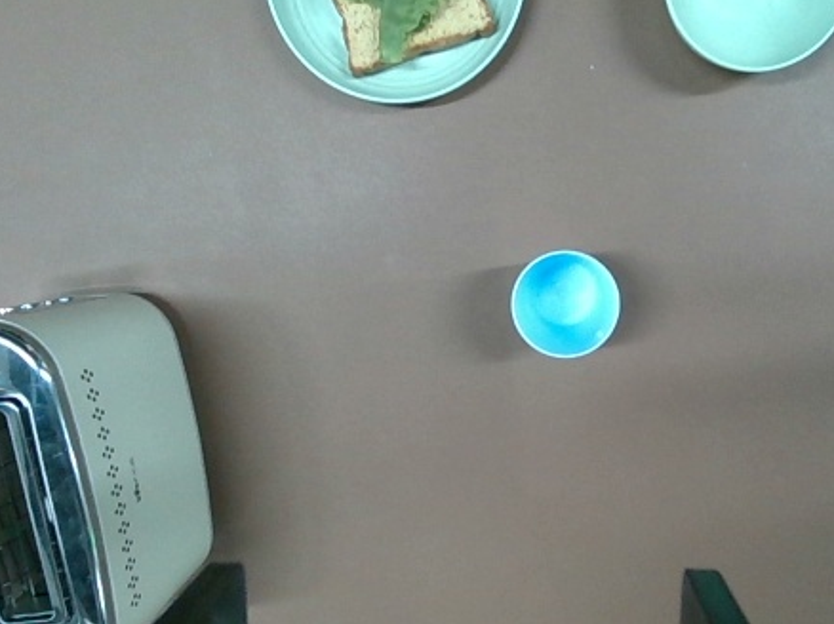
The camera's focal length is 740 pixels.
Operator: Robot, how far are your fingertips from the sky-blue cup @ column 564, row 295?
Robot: 44.3 cm
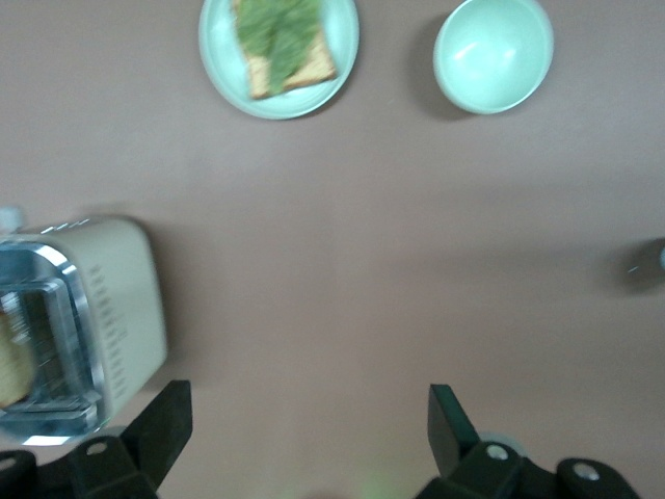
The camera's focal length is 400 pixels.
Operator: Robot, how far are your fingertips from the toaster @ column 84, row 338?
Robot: 39.1 cm
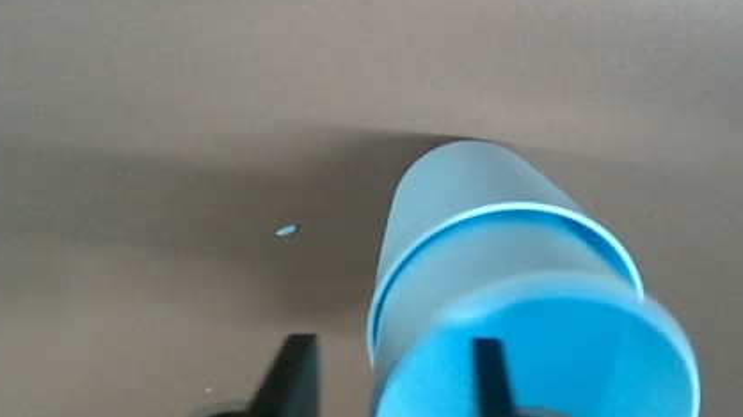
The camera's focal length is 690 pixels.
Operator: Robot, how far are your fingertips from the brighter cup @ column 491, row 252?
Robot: 4.3 cm
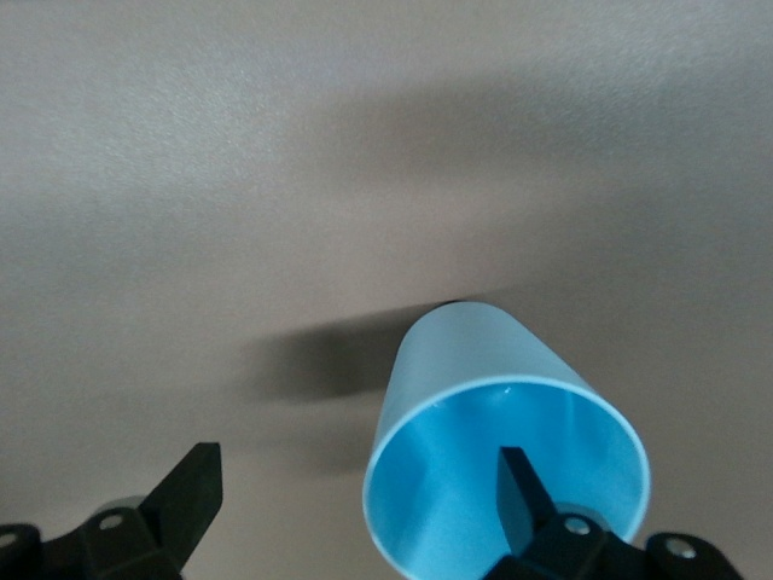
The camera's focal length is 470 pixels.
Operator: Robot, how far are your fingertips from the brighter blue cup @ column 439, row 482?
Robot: 3.2 cm
